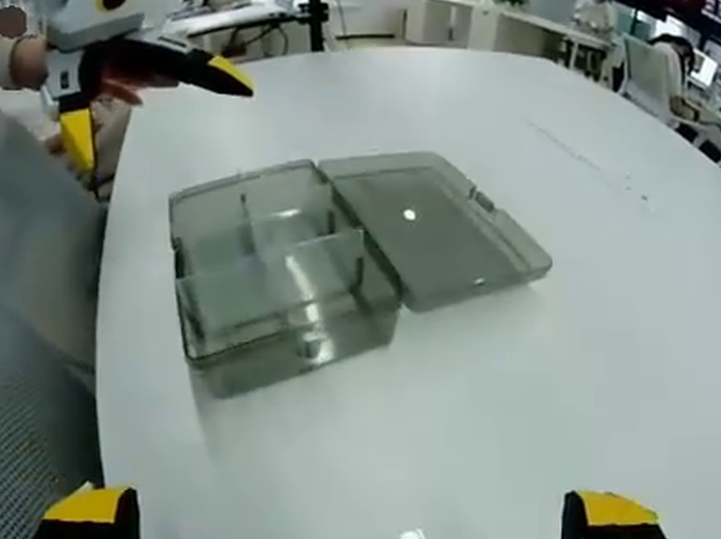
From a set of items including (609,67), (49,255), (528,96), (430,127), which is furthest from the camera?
(609,67)

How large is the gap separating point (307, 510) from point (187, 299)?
5.15 inches

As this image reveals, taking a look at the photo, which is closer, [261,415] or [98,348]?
[261,415]

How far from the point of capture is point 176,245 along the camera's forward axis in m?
0.225

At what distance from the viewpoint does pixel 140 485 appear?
156 millimetres

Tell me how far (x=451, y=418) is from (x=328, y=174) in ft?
0.678

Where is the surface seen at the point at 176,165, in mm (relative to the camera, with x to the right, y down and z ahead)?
(-208, -126, 395)

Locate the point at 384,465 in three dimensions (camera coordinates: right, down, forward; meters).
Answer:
(0.013, 0.098, 0.174)

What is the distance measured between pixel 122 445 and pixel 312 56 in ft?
2.722

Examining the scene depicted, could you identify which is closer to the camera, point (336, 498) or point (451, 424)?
point (336, 498)

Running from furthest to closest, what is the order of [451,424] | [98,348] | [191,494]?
[98,348] > [451,424] > [191,494]

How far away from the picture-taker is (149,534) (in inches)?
5.41

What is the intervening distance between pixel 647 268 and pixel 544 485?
0.252 metres

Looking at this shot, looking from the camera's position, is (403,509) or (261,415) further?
(261,415)

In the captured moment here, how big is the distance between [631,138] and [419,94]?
416 millimetres

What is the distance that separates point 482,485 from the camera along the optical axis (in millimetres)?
165

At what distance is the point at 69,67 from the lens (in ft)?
0.618

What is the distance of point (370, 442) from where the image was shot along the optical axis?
0.183m

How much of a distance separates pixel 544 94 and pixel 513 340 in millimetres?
655

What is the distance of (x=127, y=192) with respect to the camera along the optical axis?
14.17 inches

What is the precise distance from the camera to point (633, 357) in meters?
0.222

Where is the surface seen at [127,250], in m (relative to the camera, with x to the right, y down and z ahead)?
(-0.201, -0.023, 0.291)

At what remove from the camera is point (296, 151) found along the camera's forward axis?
40.7 cm
